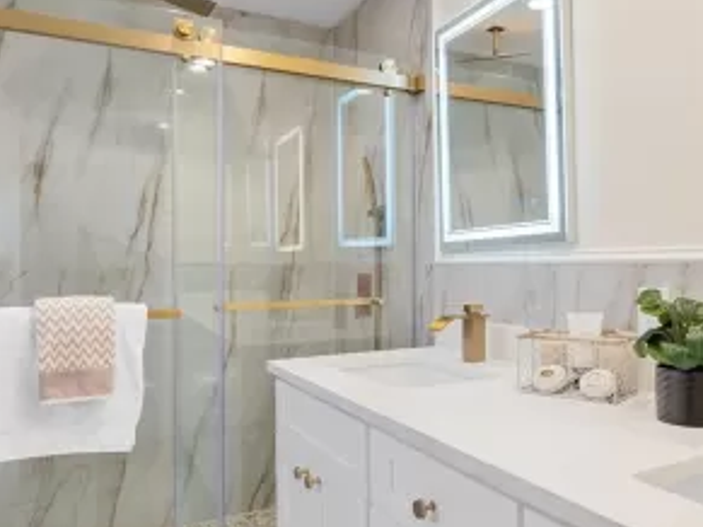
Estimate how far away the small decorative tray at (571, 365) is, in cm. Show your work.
Edge pixels: (515, 359), (643, 362)
Real span ≈ 28.3 cm
Apparent span = √((643 − 515)² + (362 − 359)²) = 128 px
Focal length ≈ 650 px
Distance from the camera = focal length × real span ÷ apparent span = 650 × 28.3 ÷ 128 = 143.7 cm
